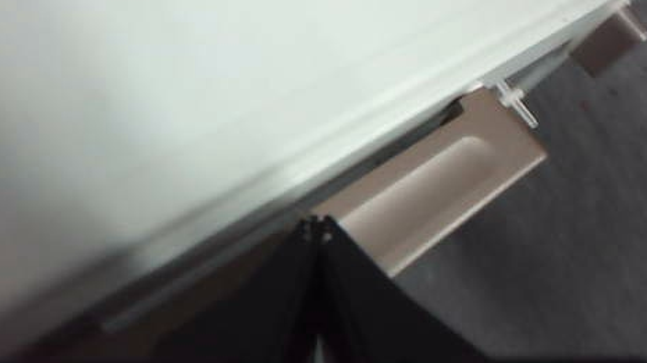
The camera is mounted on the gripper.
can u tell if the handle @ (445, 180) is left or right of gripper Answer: The answer is right.
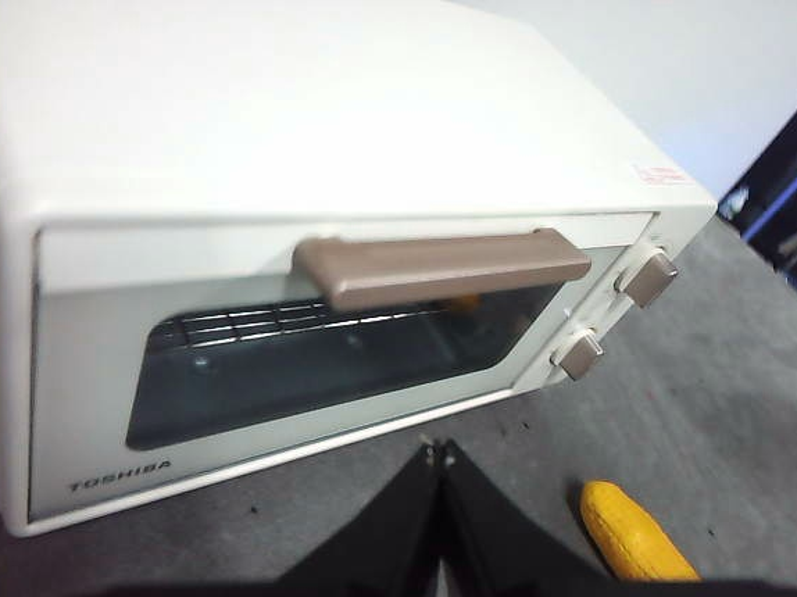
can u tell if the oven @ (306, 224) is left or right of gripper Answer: The answer is left.
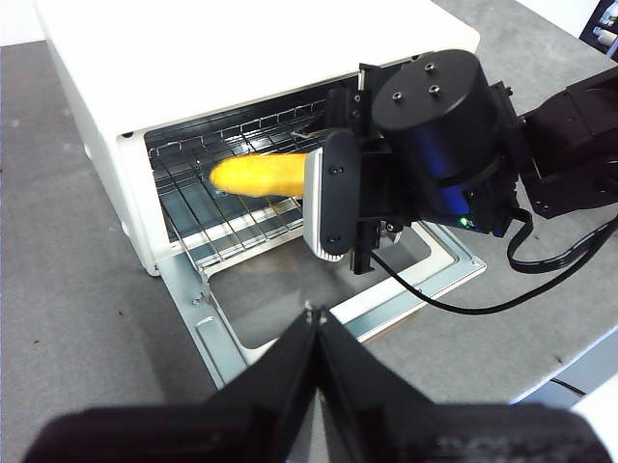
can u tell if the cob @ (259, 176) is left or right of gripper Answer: The answer is left.
